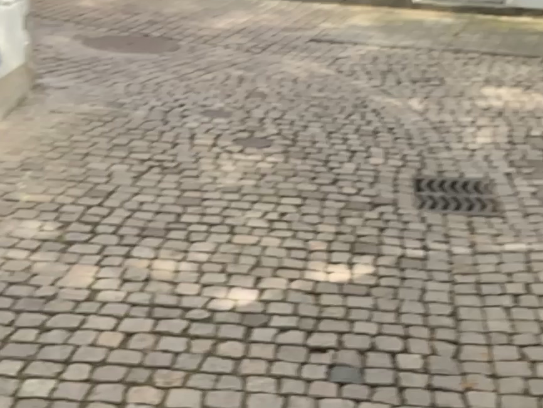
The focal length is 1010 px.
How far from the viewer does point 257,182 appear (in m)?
4.52

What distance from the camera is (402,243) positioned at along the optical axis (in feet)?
12.7

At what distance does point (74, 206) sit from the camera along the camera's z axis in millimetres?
4153

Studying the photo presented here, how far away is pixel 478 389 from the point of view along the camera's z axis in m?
2.82

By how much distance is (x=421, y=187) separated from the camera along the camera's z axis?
4549 millimetres

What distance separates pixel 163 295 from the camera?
3.37 meters

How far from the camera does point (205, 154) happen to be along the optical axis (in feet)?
16.0

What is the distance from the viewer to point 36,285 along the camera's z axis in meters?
3.41

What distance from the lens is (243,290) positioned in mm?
3417

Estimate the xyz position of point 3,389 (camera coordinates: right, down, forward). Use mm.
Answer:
(-715, 495, 2759)
